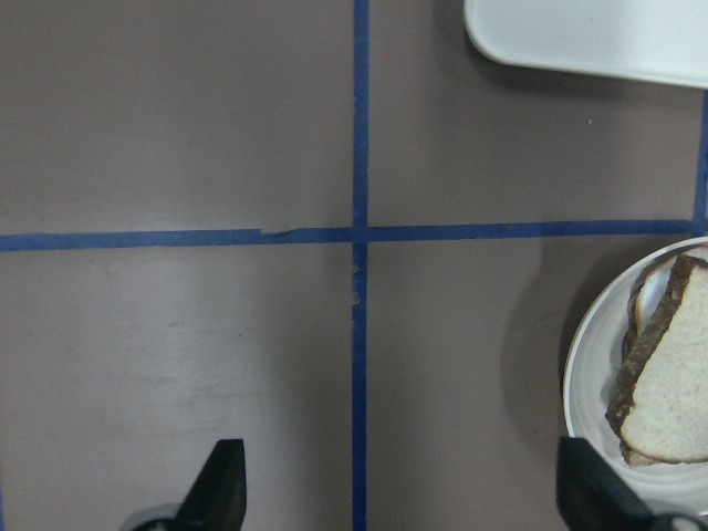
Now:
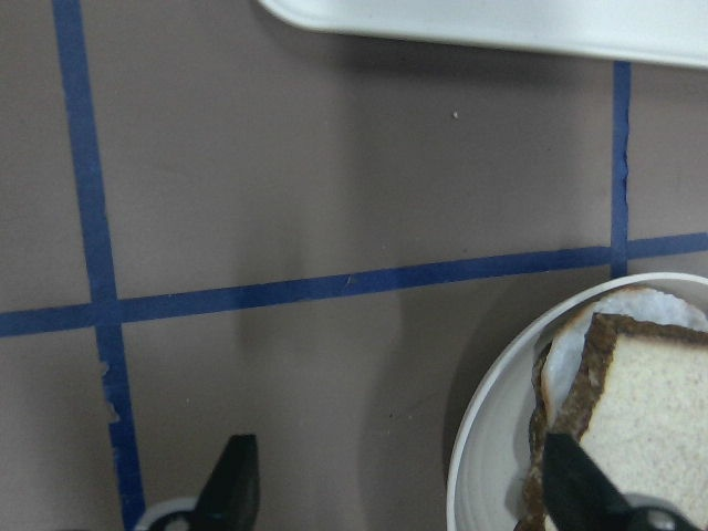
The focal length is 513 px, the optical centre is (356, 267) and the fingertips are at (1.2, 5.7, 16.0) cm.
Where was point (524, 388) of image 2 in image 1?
[621, 315]
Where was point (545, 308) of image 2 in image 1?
[642, 256]
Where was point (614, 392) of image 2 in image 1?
[688, 306]
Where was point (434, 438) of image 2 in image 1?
[554, 342]
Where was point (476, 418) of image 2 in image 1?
[587, 329]
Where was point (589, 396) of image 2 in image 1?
[670, 308]
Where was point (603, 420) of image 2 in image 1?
[679, 325]
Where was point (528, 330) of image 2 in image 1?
[628, 270]
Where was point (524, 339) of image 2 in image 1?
[625, 275]
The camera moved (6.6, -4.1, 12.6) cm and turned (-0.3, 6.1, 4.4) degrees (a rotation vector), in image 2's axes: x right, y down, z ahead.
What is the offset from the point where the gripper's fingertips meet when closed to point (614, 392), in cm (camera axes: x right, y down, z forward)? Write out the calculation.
Same point in image 1: (688, 306)
Lens distortion: small
Corrected for the turn = (688, 306) rotated by (0.3, -6.1, -4.4) degrees = (617, 279)
Shift in y = 279 - 392 = -113 px
Pixels from centre = 279 - 267 = 12 px
Depth = (focal length * move down - pixels from centre * move ahead) / shift = (513 * (-4.1) - 12 * 12.6) / (-113) = (-2103.3 - 151.2) / (-113) = -2254.5 / (-113) = 20.0 cm
Right of the camera = (x - centre x) * depth / focal length = (614 - 356) * 20.0 / 513 = 10.1 cm
Down from the camera = (y - centre y) * depth / focal length = (392 - 267) * 20.0 / 513 = 4.9 cm
Offset = (right, down, depth) - fingertips = (10.1, 4.9, 20.0) - (1.2, 5.7, 16.0) = (8.9, -0.8, 4.0) cm
Between the fingers? no
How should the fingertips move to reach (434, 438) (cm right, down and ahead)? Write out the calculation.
Same point in image 1: (554, 342)
Lens distortion: small
Corrected for the turn = (554, 342) rotated by (0.3, -6.1, -4.4) degrees = (498, 324)
Shift in y = 324 - 438 = -114 px
Pixels from centre = 324 - 267 = 57 px
Depth = (focal length * move down - pixels from centre * move ahead) / shift = (513 * (-4.1) - 57 * 12.6) / (-114) = (-2103.3 - 718.2) / (-114) = -2821.5 / (-114) = 24.8 cm
Right of the camera = (x - centre x) * depth / focal length = (434 - 356) * 24.8 / 513 = 3.8 cm
Down from the camera = (y - centre y) * depth / focal length = (438 - 267) * 24.8 / 513 = 8.3 cm
Offset = (right, down, depth) - fingertips = (3.8, 8.3, 24.8) - (1.2, 5.7, 16.0) = (2.6, 2.6, 8.8) cm
Between the fingers? no
